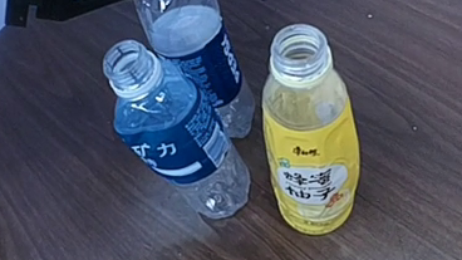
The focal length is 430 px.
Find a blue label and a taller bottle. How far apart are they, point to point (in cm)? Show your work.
Blue label: pixel (183, 153), depth ≈ 27.0 cm
Taller bottle: pixel (181, 19), depth ≈ 28.7 cm
Difference in the image plane ≈ 8.9 cm
Depth difference = 28.7 - 27.0 = 1.7 cm
Distance = √(difference in the image plane² + depth difference²) = √(8.9² + 1.7²) = 9.1 cm
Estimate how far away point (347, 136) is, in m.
0.242
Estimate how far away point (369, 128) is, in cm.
40.1
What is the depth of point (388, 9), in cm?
47.8
